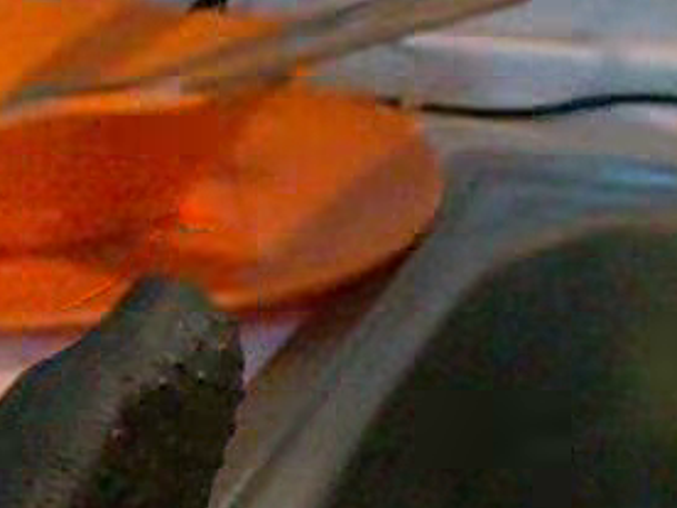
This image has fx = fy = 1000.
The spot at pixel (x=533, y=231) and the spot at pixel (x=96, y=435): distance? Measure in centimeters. ~30.6 centimeters
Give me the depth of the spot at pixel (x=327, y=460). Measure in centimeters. ~23.9 centimeters
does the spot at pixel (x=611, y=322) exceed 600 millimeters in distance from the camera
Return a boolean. false
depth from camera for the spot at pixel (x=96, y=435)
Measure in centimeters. ~7.4 centimeters
